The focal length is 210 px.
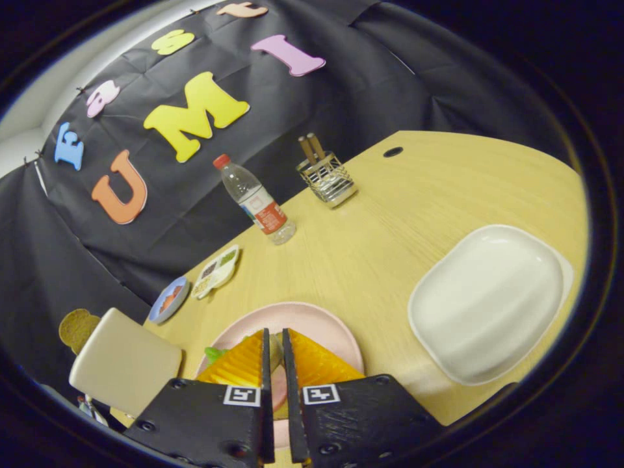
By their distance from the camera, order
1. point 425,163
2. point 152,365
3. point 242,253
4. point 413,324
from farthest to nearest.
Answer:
point 242,253 → point 425,163 → point 152,365 → point 413,324

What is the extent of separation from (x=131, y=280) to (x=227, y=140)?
2.897 feet

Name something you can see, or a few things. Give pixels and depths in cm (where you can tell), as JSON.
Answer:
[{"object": "clear plastic bottle", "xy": [256, 200]}, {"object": "wire holder", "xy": [327, 177]}, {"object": "white tray", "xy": [486, 303]}, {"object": "cream toaster", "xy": [125, 364]}, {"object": "round pink plate", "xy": [313, 322], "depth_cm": 19.6}, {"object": "table", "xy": [378, 247], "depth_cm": 27.3}]

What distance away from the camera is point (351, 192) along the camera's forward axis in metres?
0.415

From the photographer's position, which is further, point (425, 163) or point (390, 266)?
point (425, 163)

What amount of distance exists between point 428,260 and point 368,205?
7.65 inches

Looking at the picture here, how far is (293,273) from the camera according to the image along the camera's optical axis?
333 millimetres

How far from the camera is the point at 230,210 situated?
756 millimetres

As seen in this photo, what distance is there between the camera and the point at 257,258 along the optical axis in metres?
0.449

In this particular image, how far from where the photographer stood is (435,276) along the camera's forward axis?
0.170m

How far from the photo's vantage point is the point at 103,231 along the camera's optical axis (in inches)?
23.97

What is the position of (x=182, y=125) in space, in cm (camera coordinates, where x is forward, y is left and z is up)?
(58.4, 47.3, 49.3)

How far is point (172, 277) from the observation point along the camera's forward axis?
79.4 centimetres

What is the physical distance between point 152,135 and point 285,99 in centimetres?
55.5

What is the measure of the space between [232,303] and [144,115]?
910 mm

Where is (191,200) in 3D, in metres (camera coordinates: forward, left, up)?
(0.705, 0.460, 0.153)

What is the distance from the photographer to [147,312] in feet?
2.418

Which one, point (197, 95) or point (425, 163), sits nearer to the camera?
point (425, 163)
